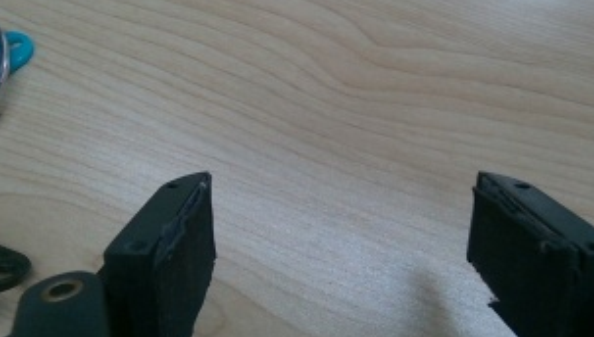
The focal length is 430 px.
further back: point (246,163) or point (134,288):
point (246,163)
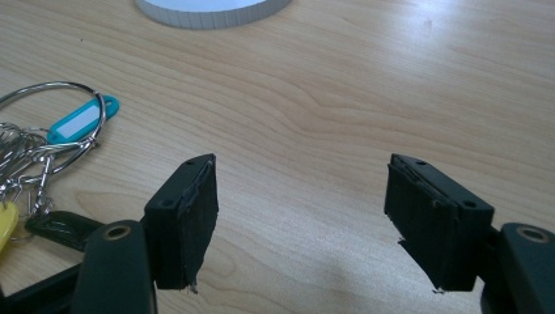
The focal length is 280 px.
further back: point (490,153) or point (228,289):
point (490,153)
